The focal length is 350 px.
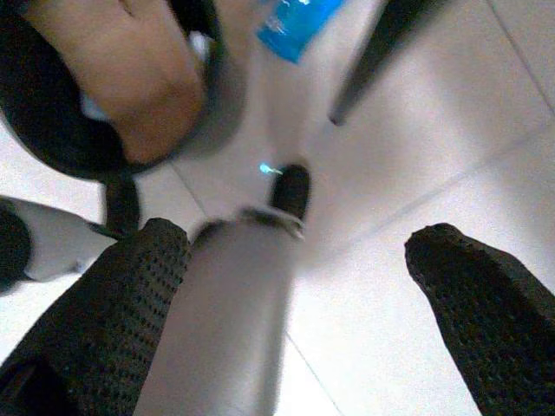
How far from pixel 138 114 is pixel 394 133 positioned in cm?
38.2

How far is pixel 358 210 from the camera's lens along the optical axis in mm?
584

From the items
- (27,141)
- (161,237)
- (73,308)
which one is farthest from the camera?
(27,141)

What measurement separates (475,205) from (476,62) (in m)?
0.22

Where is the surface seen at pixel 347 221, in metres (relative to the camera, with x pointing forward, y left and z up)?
(0.590, -0.121, -0.028)

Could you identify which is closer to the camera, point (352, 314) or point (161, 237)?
point (161, 237)

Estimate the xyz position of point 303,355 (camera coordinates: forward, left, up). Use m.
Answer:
(0.644, -0.052, -0.279)

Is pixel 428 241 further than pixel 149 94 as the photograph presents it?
No

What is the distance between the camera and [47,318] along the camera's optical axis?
0.206 ft

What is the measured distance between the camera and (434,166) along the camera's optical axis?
0.56 metres

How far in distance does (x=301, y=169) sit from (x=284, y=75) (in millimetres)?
153

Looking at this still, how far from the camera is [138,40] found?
41.0cm

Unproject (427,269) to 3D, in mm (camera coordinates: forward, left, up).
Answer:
(95, -41, -18)

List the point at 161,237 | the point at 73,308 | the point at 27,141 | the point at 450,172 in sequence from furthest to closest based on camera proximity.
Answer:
1. the point at 450,172
2. the point at 27,141
3. the point at 161,237
4. the point at 73,308

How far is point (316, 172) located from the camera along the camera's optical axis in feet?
1.92

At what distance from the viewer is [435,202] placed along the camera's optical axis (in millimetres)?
565

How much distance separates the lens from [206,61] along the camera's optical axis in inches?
15.40

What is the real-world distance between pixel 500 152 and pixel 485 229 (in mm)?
125

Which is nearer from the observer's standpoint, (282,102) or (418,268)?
(418,268)

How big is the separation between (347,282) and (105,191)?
44.7cm

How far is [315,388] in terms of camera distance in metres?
0.65

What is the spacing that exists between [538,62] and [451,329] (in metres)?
0.61

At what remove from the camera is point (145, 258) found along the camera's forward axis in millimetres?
79
